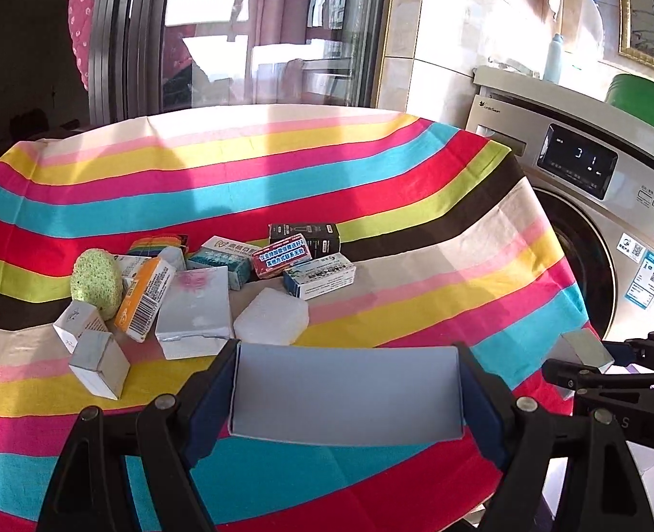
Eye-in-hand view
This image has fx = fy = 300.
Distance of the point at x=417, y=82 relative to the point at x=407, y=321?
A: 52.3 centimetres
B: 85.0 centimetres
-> A
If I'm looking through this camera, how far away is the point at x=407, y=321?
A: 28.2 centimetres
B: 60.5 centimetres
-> A
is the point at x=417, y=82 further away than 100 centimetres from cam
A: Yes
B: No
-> B
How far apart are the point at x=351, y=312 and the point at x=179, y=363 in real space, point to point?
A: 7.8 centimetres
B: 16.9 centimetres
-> B
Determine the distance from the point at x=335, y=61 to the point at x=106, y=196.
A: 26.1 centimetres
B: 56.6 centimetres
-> B
